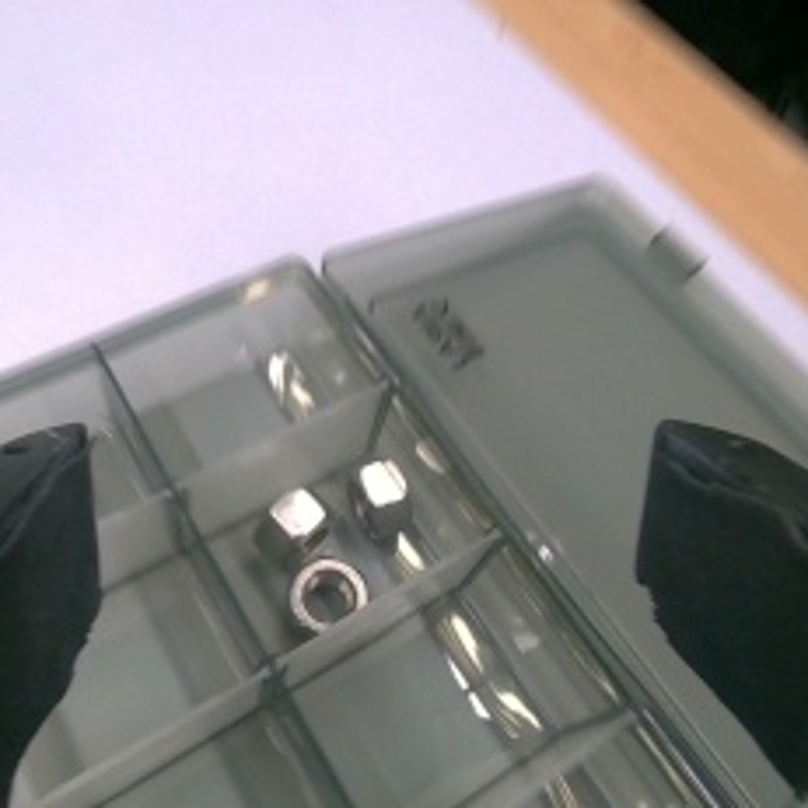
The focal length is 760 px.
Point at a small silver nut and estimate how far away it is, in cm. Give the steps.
Position in the image: (379, 487)
Opposite edges: (372, 462), (390, 537)
Size in the image = √((390 - 372)² + (537 - 462)²) = 77 px
Actual size ≈ 2.2 cm
Distance from the camera = focal length × actual size / size in the image = 760 × 2.2 / 77 = 21.7 cm
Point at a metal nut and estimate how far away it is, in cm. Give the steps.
Position in the image: (330, 585)
Opposite edges: (290, 612), (357, 573)
Size in the image = √((357 - 290)² + (612 - 573)²) = 78 px
Actual size ≈ 2.1 cm
Distance from the camera = focal length × actual size / size in the image = 760 × 2.1 / 78 = 20.5 cm
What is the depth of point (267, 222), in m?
0.28
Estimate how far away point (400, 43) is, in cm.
34.6
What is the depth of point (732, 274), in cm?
28.4
